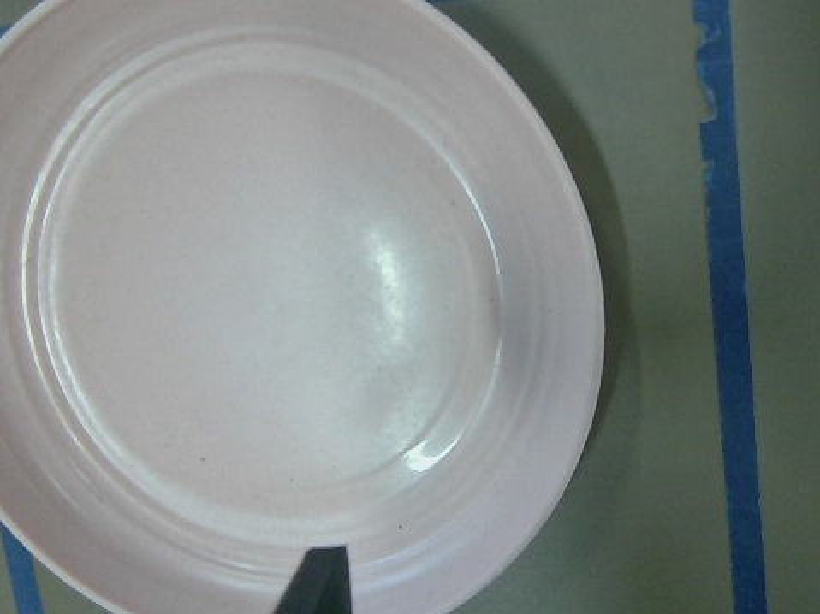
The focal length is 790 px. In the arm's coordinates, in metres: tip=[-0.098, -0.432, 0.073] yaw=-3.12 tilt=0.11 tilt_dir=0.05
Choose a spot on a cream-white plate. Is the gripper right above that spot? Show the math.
Cream-white plate: at (286, 277)
Spot straight below the gripper: (597, 435)
Error right in the image ≈ -0.093 m
Error up in the image ≈ 0.049 m
Image right, in the arm's axes = (cos(yaw), sin(yaw)) = (cos(-3.12), sin(-3.12)) = (-1.000, -0.022)
Image up, in the arm's axes = (-sin(yaw), cos(yaw)) = (0.022, -1.000)
Move = error right · image right + error up · image up = -0.093 · (-1.000, -0.022) + 0.049 · (0.022, -1.000) = (0.094, -0.047) m
Target = tip + move = (-0.098, -0.432) + (0.094, -0.047) = (-0.004, -0.479) m
Distance to move = √(0.094² + (-0.047)²) = 0.105 m
Lined up (within 0.02 m)? 0.105 ≥ 0.02, so no
